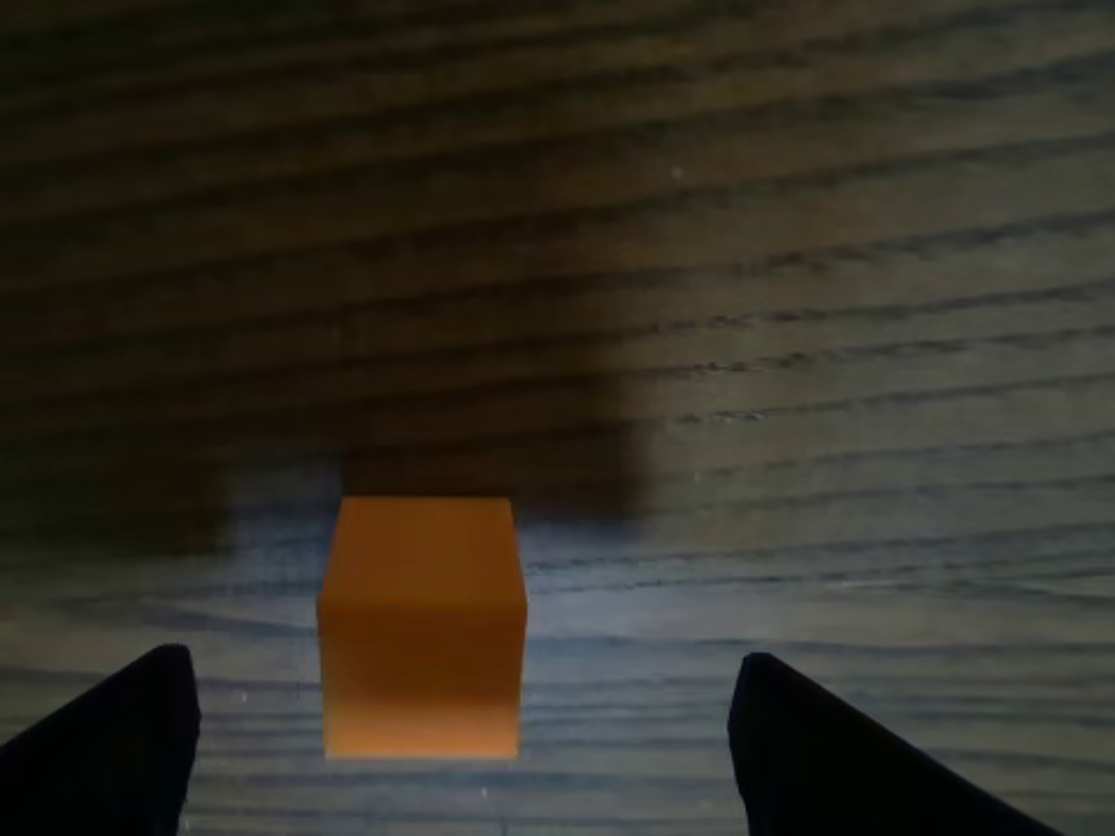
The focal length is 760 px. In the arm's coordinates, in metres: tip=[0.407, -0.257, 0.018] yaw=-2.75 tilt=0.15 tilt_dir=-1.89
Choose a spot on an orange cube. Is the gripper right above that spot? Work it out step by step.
Orange cube: pixel (423, 630)
Going straight down, the gripper lands at: (456, 698)
Offset right in the picture ≈ -0.004 m
Offset up in the picture ≈ 0.012 m
Picture right, in the arm's axes = (cos(yaw), sin(yaw)) = (cos(-2.75), sin(-2.75)) = (-0.924, -0.382)
Picture up, in the arm's axes = (-sin(yaw), cos(yaw)) = (0.382, -0.924)
Move = offset right × picture right + offset up × picture up = -0.004 × (-0.924, -0.382) + 0.012 × (0.382, -0.924) = (0.008, -0.010) m
New position = tip + move = (0.407, -0.257) + (0.008, -0.010) = (0.415, -0.267) m
Distance to move = √(0.008² + (-0.010)²) = 0.013 m
Lined up (within 0.02 m)? 0.013 < 0.02, so yes
